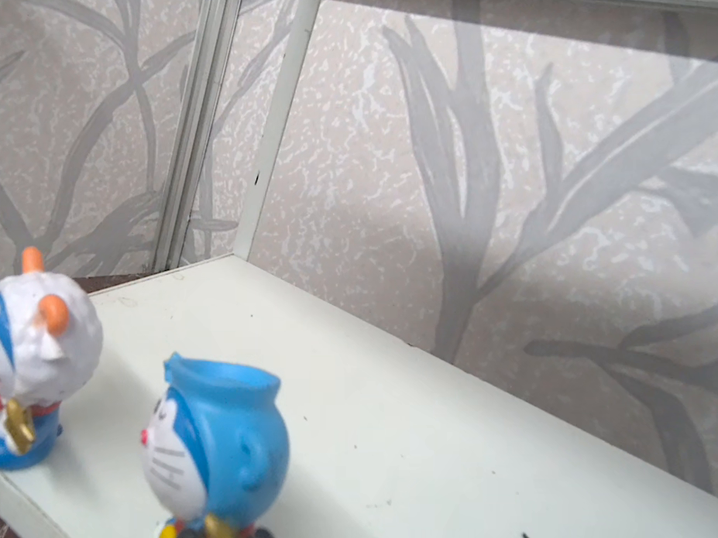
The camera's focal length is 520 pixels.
farther of the spot at (4, 69) and the white-hooded figurine at pixel (32, 364): The spot at (4, 69).
range to the blue figurine at pixel (218, 436): 8.6 cm.
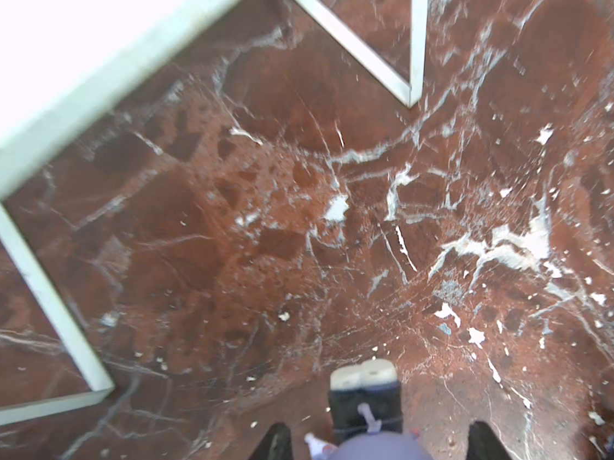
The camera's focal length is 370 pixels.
farther of the spot at (66, 426) and the spot at (565, 152): The spot at (66, 426).
range to the spot at (251, 287): 26.9 cm.
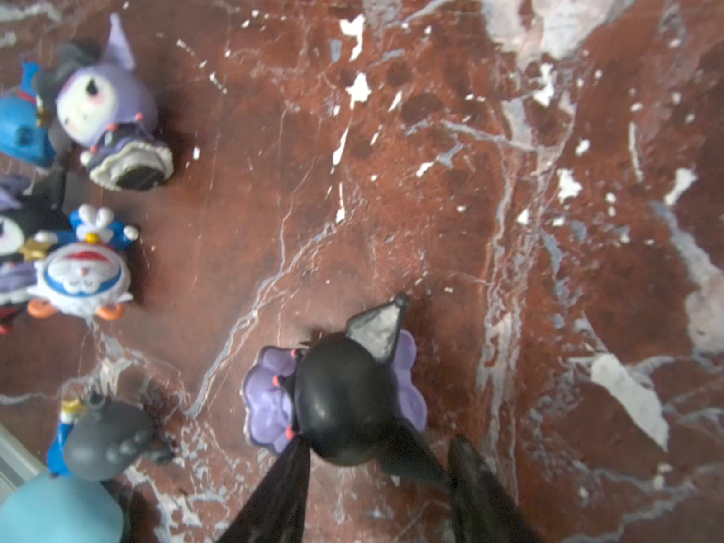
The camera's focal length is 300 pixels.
farther of the spot at (226, 21) and the black-headed purple figurine at pixel (341, 399): The spot at (226, 21).
range to the spot at (510, 89): 10.1 cm.
